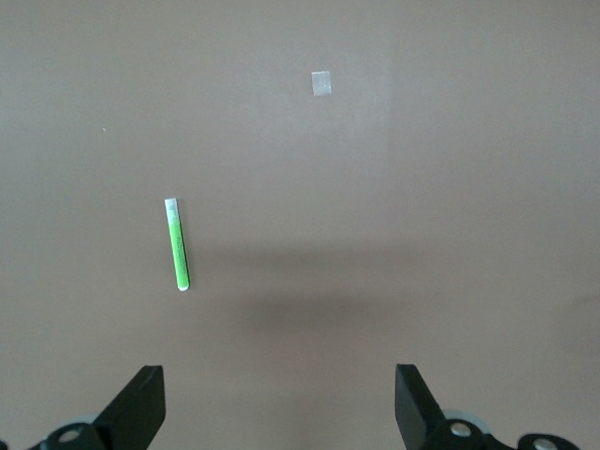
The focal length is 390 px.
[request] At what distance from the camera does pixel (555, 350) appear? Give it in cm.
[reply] 55.8 centimetres
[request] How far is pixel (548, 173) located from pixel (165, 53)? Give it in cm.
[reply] 53.8 centimetres
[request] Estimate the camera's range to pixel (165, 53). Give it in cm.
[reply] 51.8 centimetres
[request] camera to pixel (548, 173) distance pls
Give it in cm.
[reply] 51.9 centimetres
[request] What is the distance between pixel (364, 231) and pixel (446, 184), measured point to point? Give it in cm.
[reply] 12.9 centimetres
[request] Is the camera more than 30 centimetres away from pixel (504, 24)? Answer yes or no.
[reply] Yes
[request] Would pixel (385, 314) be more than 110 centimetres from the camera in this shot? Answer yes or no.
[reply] No
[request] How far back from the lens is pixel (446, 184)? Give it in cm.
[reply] 52.8 centimetres
